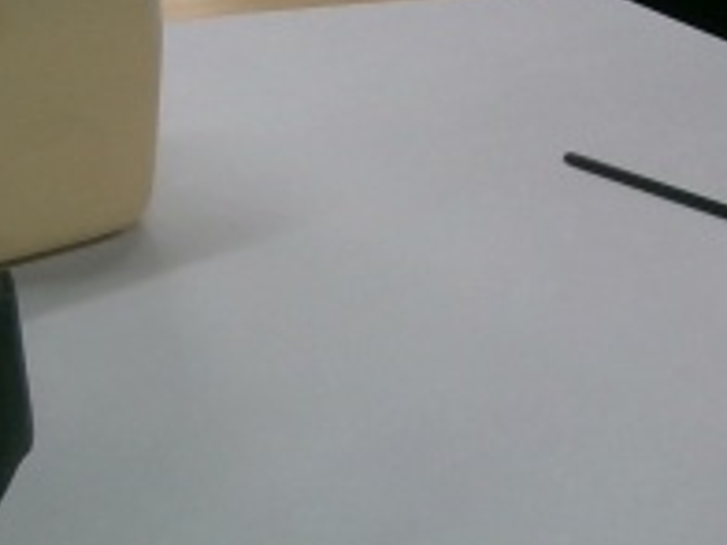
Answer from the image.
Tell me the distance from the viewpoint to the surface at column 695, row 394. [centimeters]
27.6 cm.
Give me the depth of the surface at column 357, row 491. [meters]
0.217 m.
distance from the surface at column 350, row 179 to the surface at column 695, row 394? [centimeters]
16.2 cm.
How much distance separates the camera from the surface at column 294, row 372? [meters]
0.249 m.
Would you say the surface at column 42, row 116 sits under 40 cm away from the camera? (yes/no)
Yes.
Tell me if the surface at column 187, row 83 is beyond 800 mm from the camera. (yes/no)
No.
